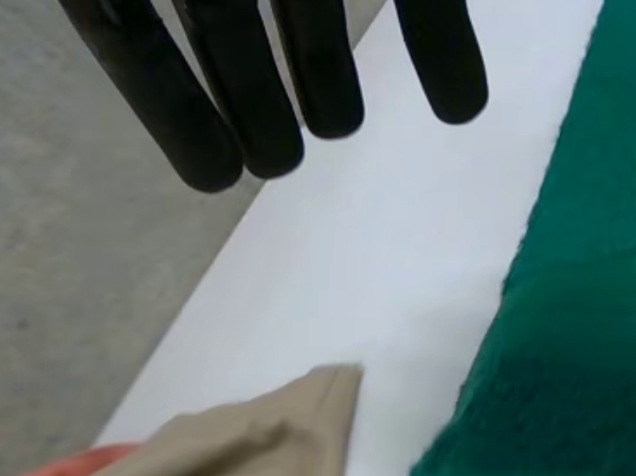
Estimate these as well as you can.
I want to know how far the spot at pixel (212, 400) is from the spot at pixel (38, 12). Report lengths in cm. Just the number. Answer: 33.5
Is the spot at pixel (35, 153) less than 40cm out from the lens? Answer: nope
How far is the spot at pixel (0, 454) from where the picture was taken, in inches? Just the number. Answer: 21.8
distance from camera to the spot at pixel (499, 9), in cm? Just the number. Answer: 45.9
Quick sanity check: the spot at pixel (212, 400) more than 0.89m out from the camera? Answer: nope
